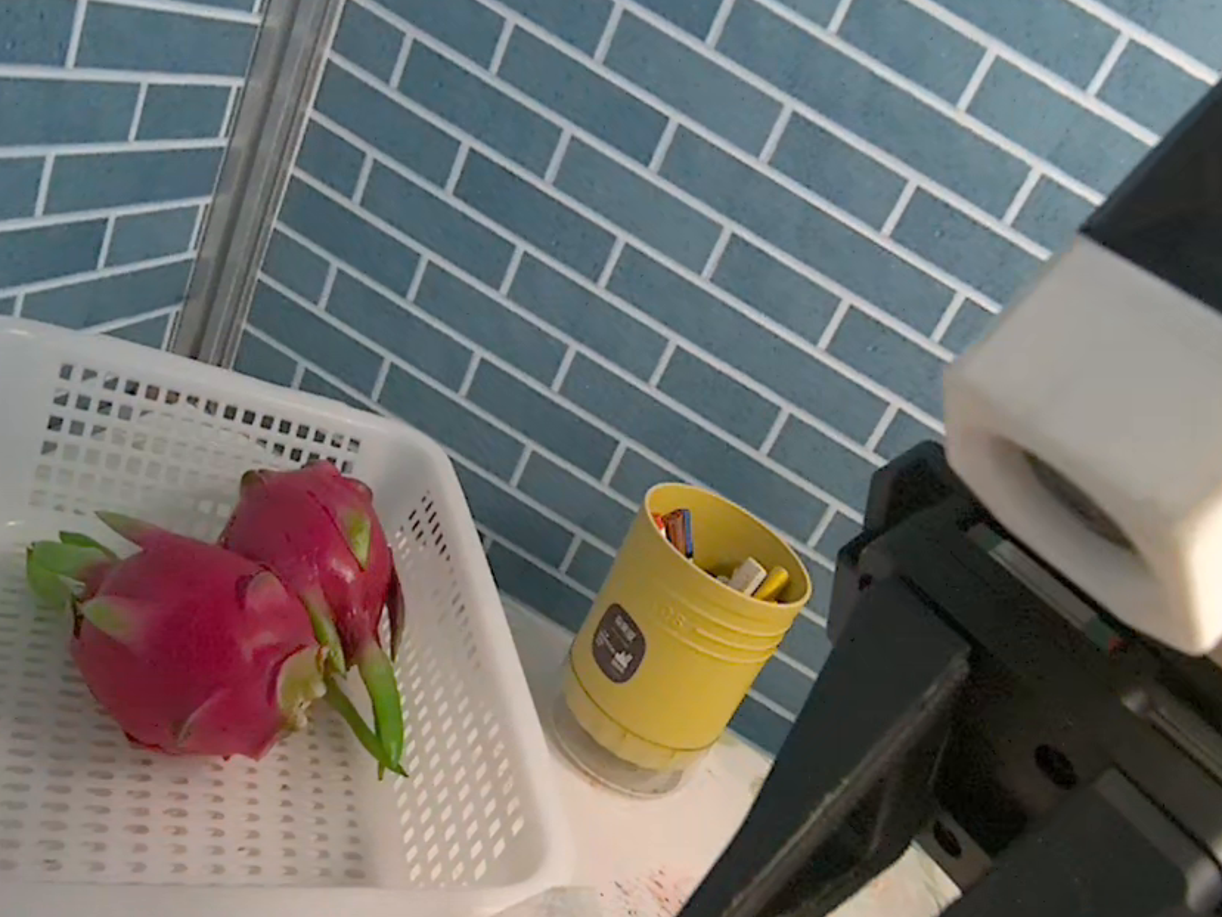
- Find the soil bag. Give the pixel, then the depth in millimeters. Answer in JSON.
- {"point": null, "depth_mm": null}
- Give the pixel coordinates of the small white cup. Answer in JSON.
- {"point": null}
- Where along the depth axis is the white basket located at column 149, row 855, counting from the camera (millimeters)? Answer in JSON.
- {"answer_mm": 430}
- In this image, is the yellow marker cup narrower than 50 mm? Answer in JSON.
- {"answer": false}
